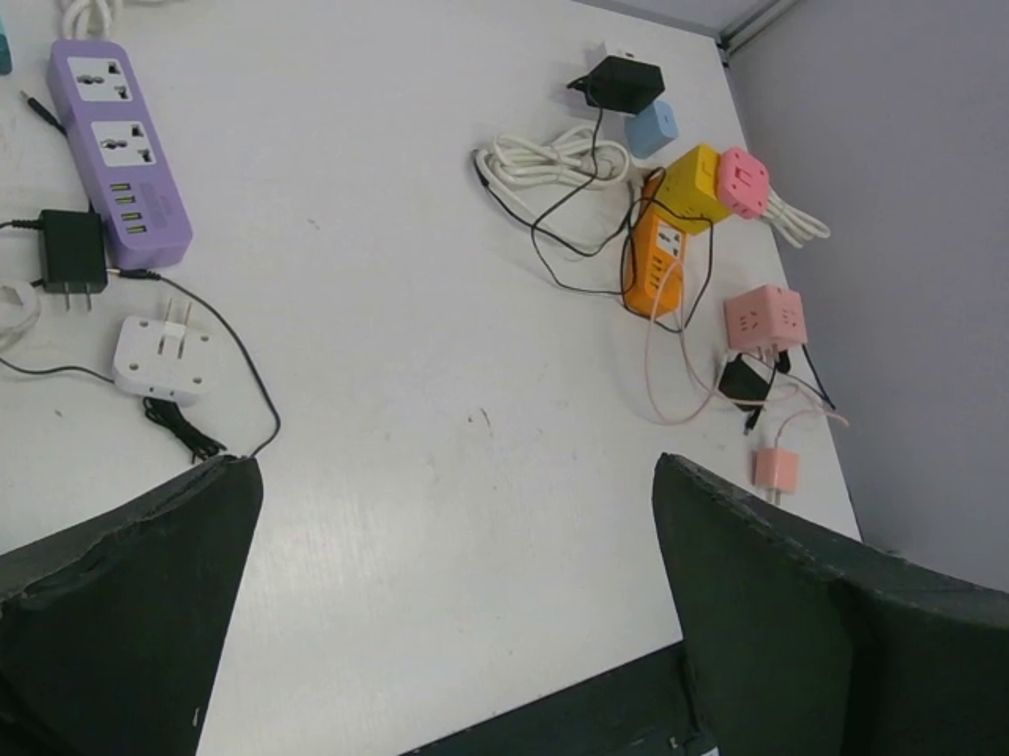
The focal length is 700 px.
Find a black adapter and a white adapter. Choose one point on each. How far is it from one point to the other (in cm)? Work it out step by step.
Black adapter: pixel (73, 252), depth: about 43.7 cm
White adapter: pixel (164, 358), depth: about 45.7 cm
Offset in the image plane: about 8.3 cm
Depth offset = 45.7 - 43.7 = 2.0 cm
Distance = sqrt(offset in the image plane^2 + depth offset^2) = sqrt(8.3^2 + 2.0^2) = 8.5 cm
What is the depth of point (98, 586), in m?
0.086
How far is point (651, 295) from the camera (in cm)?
67.8
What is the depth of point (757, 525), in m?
0.101
